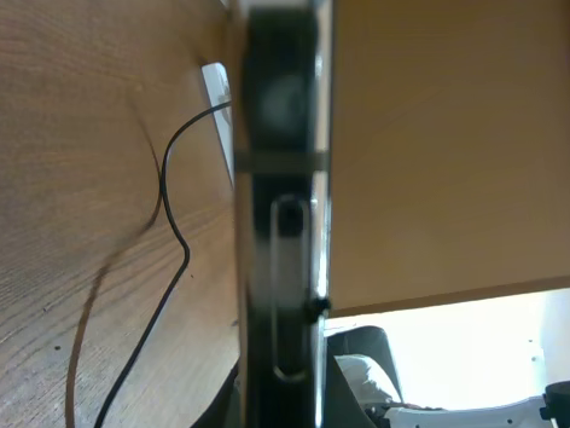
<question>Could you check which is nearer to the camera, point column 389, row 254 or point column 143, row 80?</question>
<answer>Point column 143, row 80.</answer>
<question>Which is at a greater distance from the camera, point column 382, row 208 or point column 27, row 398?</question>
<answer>Point column 382, row 208.</answer>
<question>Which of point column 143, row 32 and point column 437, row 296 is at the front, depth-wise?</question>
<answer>Point column 143, row 32.</answer>
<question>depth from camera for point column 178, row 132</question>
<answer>464 mm.</answer>
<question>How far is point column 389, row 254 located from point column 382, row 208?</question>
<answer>119 mm.</answer>
